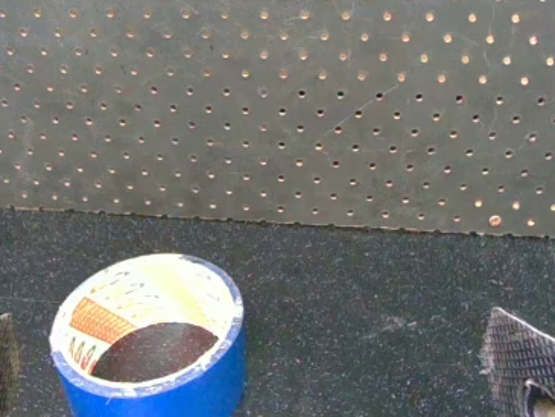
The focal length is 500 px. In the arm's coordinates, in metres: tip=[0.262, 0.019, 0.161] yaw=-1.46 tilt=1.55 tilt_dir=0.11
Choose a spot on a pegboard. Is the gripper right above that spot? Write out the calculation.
Pegboard: pixel (377, 69)
Going straight down, the gripper lands: below the picture
Error right in the picture ≈ 0.077 m
Error up in the picture ≈ 0.238 m
Picture right, in the arm's axes = (cos(yaw), sin(yaw)) = (cos(-1.46), sin(-1.46)) = (0.111, -0.994)
Picture up, in the arm's axes = (-sin(yaw), cos(yaw)) = (0.994, 0.111)
Move = error right × picture right + error up × picture up = 0.077 × (0.111, -0.994) + 0.238 × (0.994, 0.111) = (0.245, -0.050) m
Goal = tip + move = (0.262, 0.019) + (0.245, -0.050) = (0.507, -0.031) m
Length of the move = √(0.245² + (-0.050)²) = 0.250 m
Lined up (within 0.02 m)? 0.250 ≥ 0.02, so no
